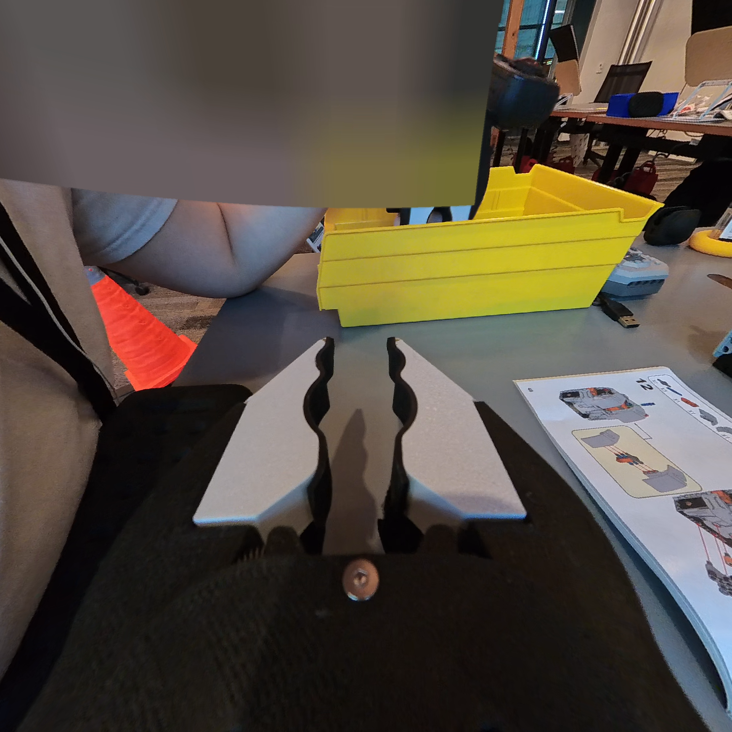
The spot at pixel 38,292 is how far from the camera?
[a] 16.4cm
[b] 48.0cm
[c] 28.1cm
[a]
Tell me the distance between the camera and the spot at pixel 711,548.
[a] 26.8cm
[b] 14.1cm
[b]
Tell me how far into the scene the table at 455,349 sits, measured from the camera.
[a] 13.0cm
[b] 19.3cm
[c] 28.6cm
[c]
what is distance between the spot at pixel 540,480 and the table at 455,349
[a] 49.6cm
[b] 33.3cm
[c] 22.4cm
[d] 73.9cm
[c]
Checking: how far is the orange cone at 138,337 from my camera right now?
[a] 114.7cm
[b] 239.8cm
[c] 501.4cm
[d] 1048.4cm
[a]
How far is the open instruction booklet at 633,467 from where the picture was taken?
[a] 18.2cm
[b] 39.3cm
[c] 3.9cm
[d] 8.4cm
[a]
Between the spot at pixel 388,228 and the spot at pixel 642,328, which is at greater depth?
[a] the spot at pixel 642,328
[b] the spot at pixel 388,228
[a]
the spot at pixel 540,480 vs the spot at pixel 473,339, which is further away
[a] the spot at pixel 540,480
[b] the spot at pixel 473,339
[b]
